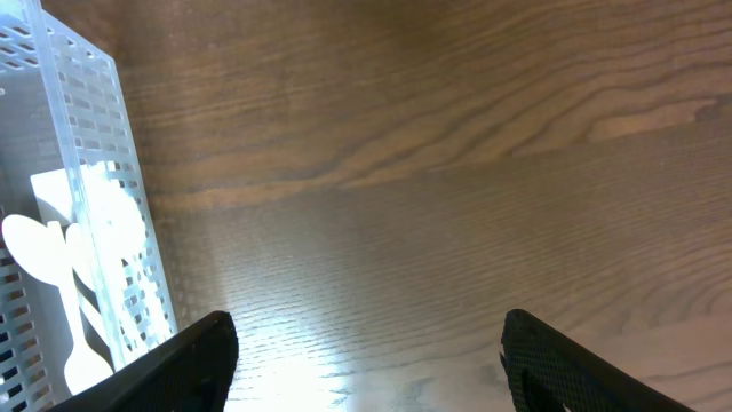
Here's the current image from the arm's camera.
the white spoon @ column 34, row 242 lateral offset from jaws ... left 25.5 cm
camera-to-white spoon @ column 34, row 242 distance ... 28.5 cm
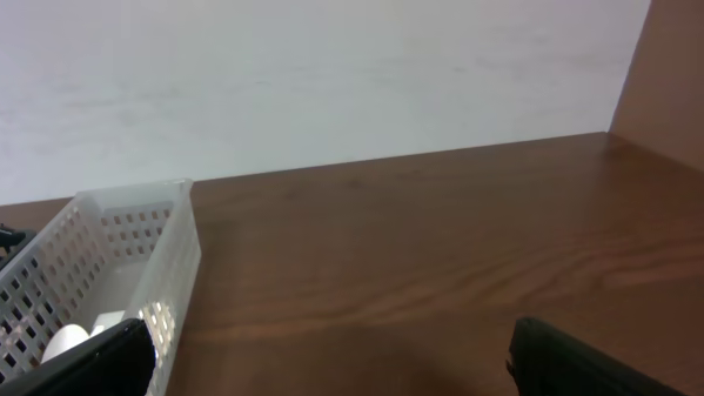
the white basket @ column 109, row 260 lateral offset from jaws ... left 24.2 cm
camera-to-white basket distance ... 42.4 cm
